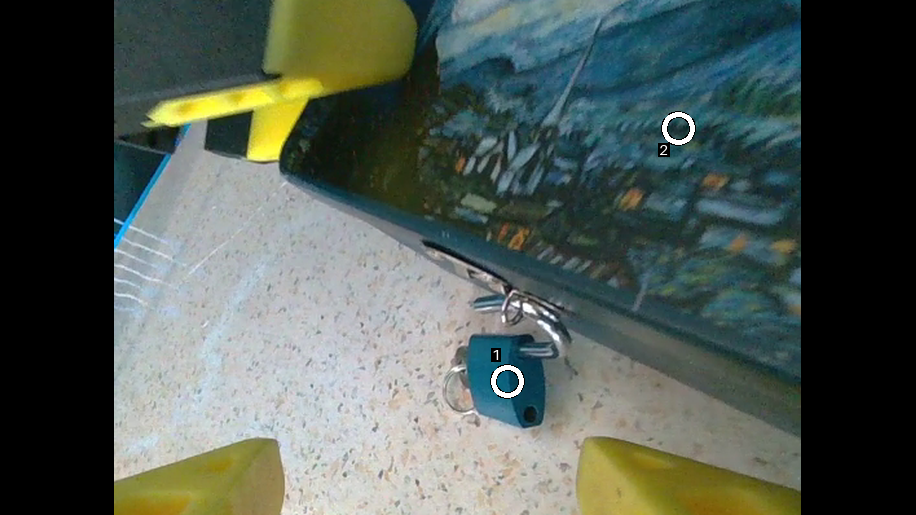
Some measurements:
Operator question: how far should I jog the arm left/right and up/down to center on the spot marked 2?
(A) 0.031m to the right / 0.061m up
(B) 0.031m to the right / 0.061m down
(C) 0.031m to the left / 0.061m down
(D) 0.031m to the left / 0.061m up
(A)
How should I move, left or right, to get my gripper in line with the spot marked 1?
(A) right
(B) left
(A)
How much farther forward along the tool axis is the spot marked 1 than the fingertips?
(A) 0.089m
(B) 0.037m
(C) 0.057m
(B)
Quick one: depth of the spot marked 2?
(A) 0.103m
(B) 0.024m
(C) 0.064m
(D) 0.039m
(C)
